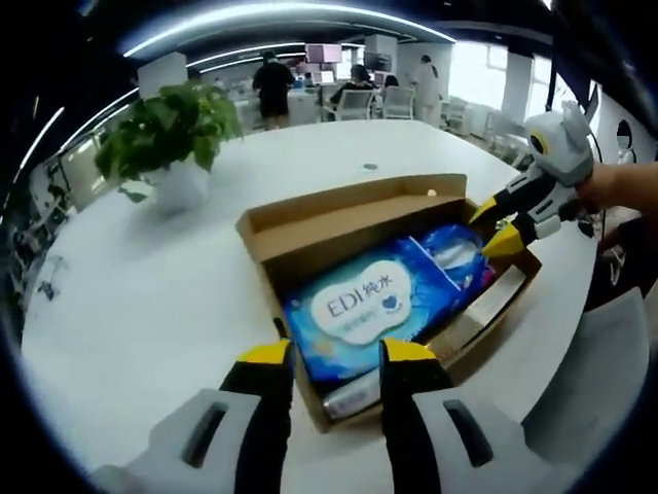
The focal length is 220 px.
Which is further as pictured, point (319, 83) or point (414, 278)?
point (319, 83)

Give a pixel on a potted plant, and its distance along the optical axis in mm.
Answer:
(170, 134), 270 mm

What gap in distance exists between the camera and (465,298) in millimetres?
218

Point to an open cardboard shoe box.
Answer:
(339, 221)

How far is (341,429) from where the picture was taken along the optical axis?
15.2 cm

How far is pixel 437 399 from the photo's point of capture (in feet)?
0.197

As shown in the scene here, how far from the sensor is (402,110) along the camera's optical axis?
2.718 meters

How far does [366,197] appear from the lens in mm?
382

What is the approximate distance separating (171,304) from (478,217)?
440 mm

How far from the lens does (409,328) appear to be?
19.7 centimetres

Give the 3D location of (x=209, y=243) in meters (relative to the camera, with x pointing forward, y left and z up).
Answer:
(0.338, 0.227, 0.004)

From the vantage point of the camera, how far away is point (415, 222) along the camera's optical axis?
10.00 inches

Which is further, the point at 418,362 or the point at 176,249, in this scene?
the point at 176,249

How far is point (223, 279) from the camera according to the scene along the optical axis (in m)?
0.284

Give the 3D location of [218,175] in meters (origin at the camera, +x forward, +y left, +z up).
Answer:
(0.543, 0.346, 0.204)

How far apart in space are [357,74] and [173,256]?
2478 millimetres

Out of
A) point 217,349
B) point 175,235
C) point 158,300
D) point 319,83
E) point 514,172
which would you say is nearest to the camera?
point 217,349

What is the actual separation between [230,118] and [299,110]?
2637 millimetres

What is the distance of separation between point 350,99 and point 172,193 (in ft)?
7.806
